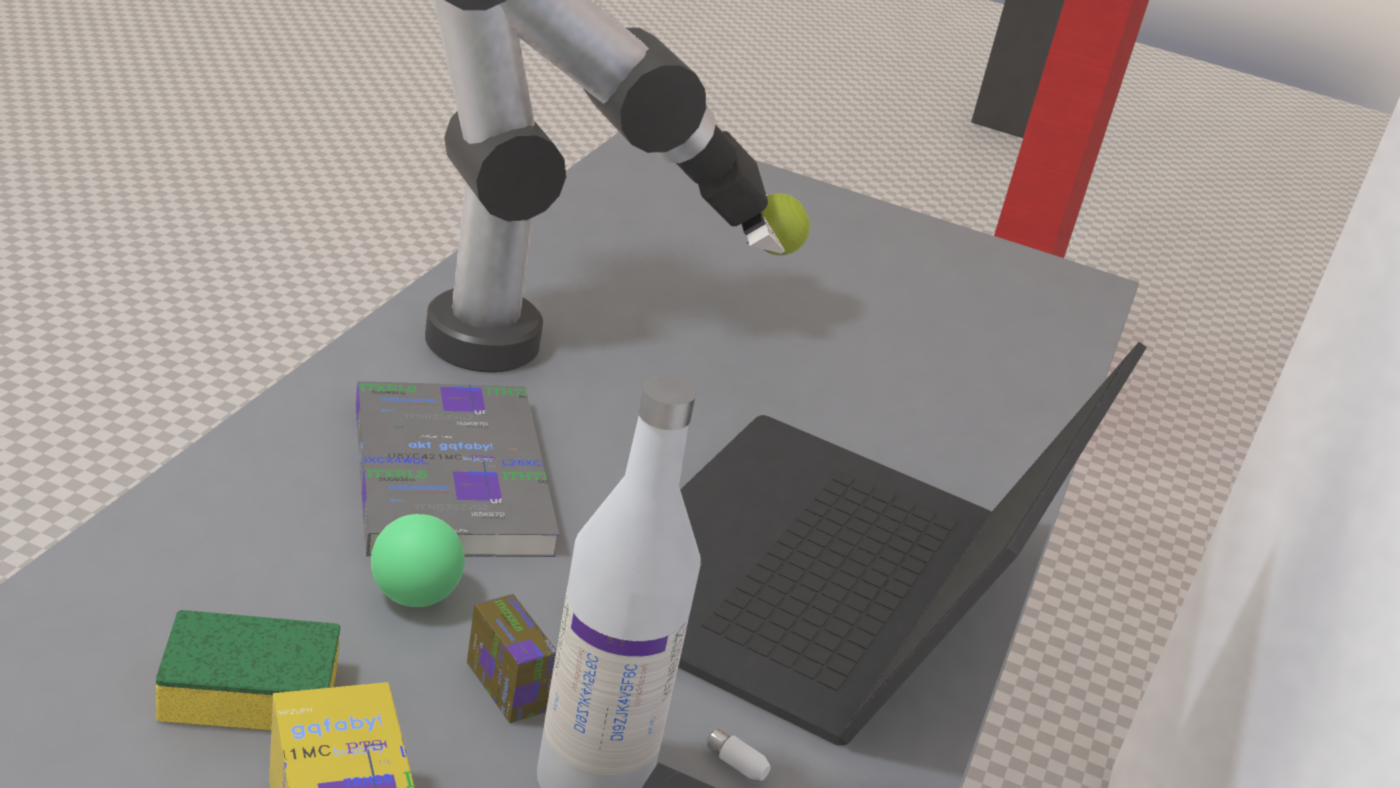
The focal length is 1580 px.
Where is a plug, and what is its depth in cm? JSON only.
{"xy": [739, 755], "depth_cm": 105.6}
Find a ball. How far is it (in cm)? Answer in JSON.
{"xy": [417, 560], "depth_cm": 110.8}
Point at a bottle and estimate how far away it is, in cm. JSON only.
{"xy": [625, 611], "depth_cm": 91.8}
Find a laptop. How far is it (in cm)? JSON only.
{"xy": [846, 565], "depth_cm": 126.1}
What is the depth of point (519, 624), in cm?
106.9
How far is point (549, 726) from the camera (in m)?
0.996
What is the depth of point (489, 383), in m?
1.422
